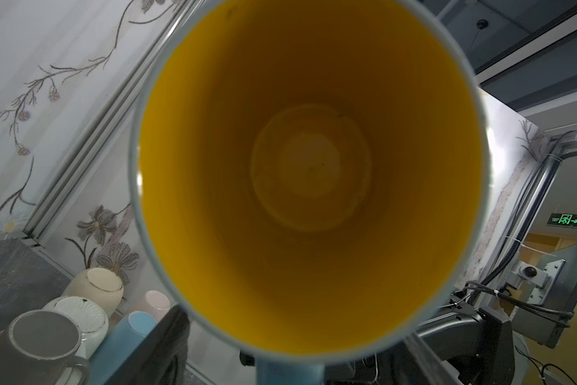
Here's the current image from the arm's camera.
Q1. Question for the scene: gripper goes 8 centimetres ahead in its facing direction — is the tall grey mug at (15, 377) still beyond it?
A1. Yes.

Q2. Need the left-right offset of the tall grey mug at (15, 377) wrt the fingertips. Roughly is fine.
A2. Best guess: 28 centimetres left.

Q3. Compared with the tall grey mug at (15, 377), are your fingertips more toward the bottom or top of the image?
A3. The fingertips are nearer the top of the image than the tall grey mug at (15, 377).

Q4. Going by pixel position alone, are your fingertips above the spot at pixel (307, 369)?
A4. Yes.

